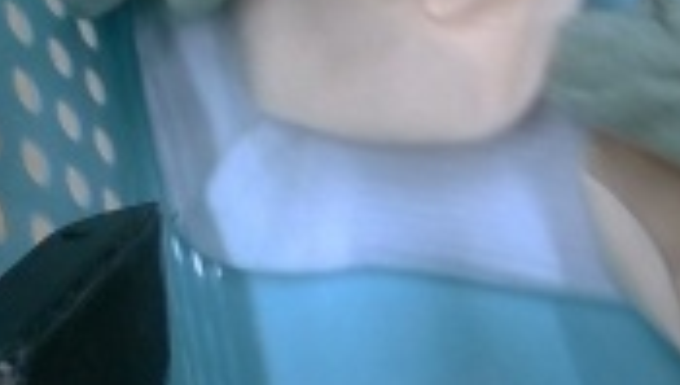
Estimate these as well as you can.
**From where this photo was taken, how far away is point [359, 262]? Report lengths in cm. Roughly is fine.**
About 19 cm

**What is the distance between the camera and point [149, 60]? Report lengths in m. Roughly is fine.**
About 0.21 m

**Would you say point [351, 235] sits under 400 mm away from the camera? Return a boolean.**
True

